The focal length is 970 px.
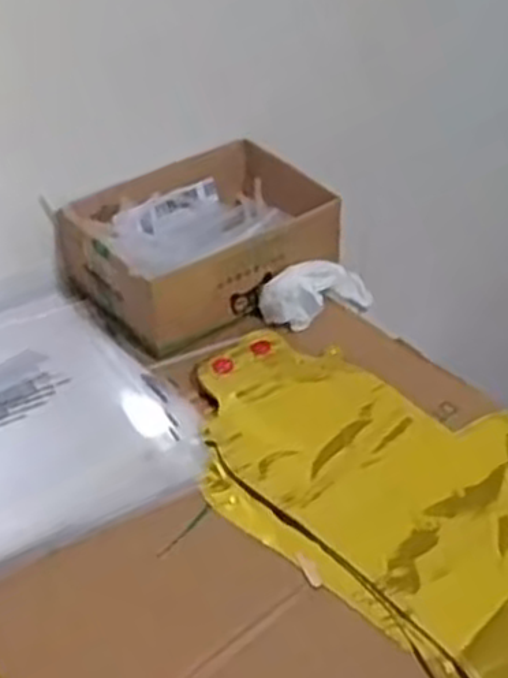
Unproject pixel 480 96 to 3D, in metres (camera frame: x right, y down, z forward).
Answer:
(0.343, -0.366, 1.451)

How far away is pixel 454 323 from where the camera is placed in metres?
1.624

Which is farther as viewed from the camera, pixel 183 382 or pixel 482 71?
pixel 482 71

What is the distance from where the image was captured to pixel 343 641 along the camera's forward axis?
54.6 centimetres

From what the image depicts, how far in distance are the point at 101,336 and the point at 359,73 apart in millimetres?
916

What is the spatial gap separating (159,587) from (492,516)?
211 mm

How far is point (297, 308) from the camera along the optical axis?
0.736m

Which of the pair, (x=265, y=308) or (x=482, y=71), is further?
(x=482, y=71)

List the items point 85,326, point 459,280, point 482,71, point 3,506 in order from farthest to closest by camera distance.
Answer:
point 459,280 > point 482,71 > point 85,326 > point 3,506

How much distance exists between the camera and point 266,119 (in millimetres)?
1579

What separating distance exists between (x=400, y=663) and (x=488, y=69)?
43.15 inches

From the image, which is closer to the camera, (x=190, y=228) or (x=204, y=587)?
(x=204, y=587)

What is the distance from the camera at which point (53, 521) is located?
0.625 metres

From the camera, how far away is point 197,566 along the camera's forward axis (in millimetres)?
594

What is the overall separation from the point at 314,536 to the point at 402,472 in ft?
0.255

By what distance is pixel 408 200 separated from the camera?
155.8 cm

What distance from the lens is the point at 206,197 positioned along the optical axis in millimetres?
830

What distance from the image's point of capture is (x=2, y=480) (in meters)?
0.641

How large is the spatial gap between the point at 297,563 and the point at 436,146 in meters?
1.061

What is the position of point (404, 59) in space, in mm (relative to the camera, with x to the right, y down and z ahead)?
(231, -423, 1471)

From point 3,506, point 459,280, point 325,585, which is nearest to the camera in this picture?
point 325,585

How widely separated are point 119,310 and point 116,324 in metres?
0.014

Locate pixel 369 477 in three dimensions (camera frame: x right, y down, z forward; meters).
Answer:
(0.077, 0.092, 0.631)
